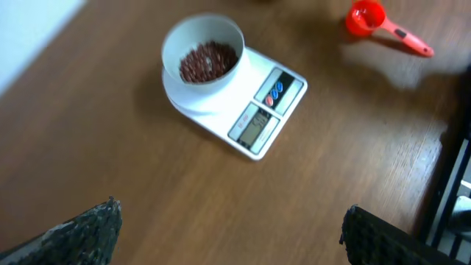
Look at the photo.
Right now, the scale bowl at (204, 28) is 34.4 centimetres from the gripper tips.
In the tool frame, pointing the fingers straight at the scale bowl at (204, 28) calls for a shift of 4.9 centimetres to the left and 5.5 centimetres up.
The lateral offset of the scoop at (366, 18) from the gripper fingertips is 22.4 centimetres to the right.
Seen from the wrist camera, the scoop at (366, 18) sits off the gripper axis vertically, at 6.9 centimetres up.
